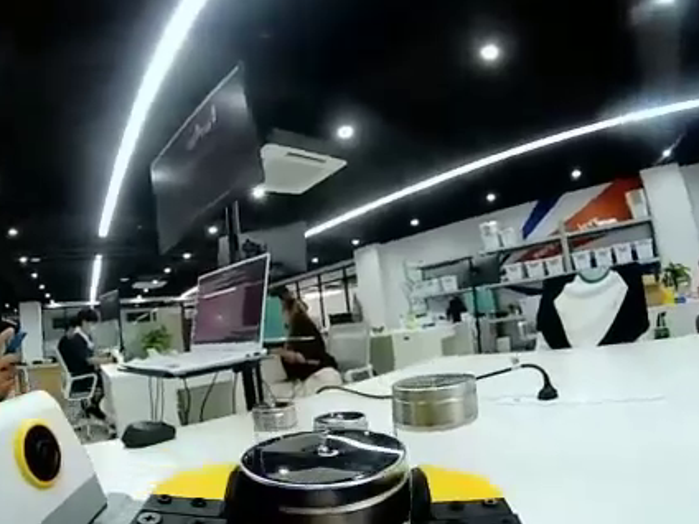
camera to pixel (109, 243) distance pls Relative to the camera, pixel (109, 243) sits at a depth of 4.67 metres.
Report the point-to-point distance between pixel (109, 243) and pixel (592, 210). The estimated distance from pixel (592, 210) to pixel (109, 243) is 7.49 metres.
How far back from the lens is pixel (617, 215)? By my estimate, pixel (617, 215) is 3.91 metres from the camera.
Camera-to-pixel (592, 210) range? The camera is separated from pixel (592, 210) by 4.27 metres.
What is the depth value of pixel (140, 477)? The camera depth at pixel (140, 477) is 0.31 metres.
I'd like to know the distance between pixel (495, 414) and pixel (617, 215). In the real scene, pixel (495, 414) and pixel (617, 215) are separated by 5.13 metres, point to point.
